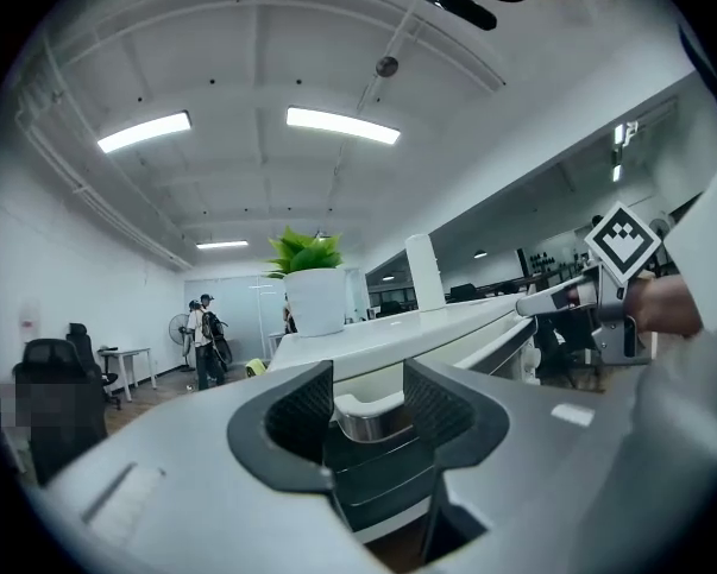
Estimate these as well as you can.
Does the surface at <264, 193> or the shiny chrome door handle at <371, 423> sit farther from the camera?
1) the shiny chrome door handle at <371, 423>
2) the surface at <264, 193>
2
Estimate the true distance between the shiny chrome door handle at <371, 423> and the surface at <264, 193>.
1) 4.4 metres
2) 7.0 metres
1
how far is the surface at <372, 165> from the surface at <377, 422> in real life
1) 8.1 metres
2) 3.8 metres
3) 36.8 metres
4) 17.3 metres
2
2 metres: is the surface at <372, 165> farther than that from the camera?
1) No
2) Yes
2
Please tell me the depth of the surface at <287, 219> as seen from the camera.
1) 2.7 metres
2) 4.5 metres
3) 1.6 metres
2
